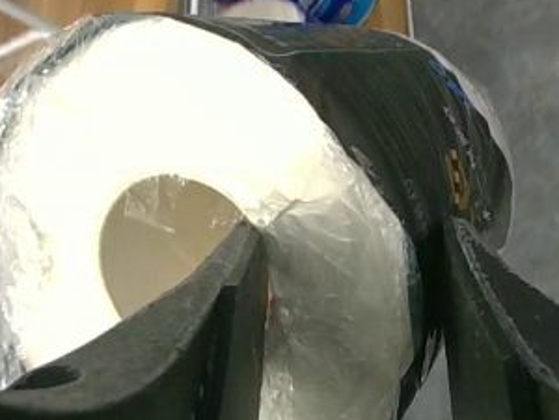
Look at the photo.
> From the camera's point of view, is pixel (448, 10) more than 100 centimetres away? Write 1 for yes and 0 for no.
0
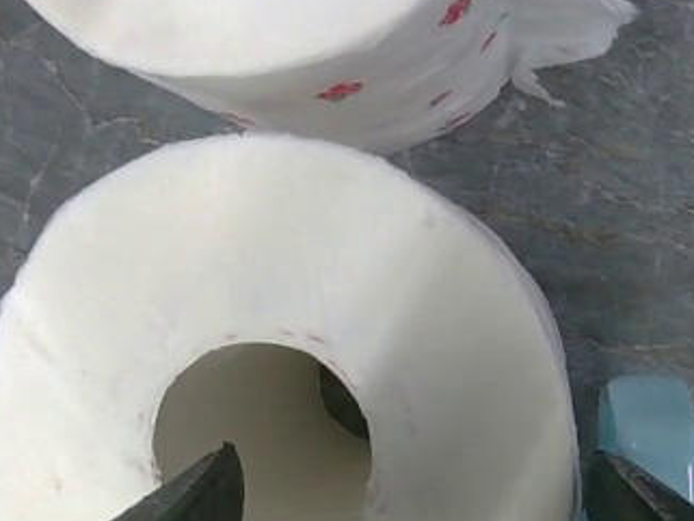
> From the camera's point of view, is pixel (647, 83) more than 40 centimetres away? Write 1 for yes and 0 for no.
0
